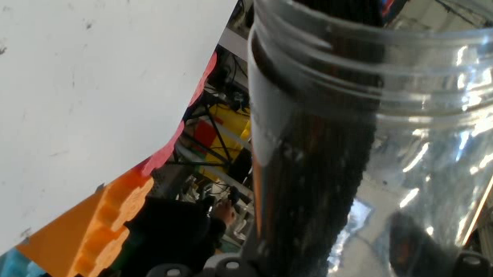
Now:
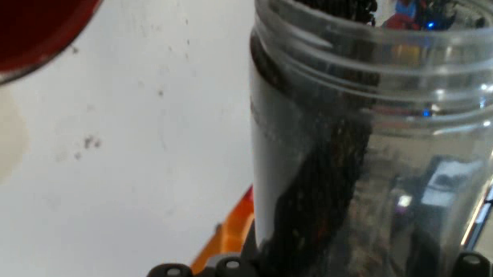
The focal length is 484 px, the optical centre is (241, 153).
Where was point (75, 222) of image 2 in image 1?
out of view
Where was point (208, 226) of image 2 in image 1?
[91, 185]
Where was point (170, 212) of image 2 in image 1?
[56, 156]
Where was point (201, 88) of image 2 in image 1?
[131, 40]
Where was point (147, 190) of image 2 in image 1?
[39, 124]
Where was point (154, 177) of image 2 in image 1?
[52, 112]
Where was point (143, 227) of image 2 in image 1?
[21, 161]
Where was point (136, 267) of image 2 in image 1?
[0, 202]
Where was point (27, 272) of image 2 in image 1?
out of view
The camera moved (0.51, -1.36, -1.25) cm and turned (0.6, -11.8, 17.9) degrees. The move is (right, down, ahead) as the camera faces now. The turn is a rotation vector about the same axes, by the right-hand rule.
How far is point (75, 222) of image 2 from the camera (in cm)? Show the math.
Same point in image 1: out of view, so can't triangulate
Depth by eye ~ 32.8 cm
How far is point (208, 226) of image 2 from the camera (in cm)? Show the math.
Same point in image 1: (91, 185)
Lens distortion: small
Corrected for the turn = (91, 185) rotated by (-0.6, 11.8, -17.9) degrees = (210, 217)
Shift in y = 217 - 226 = -9 px, too small to triangulate
Depth by eye ~ 57.9 cm
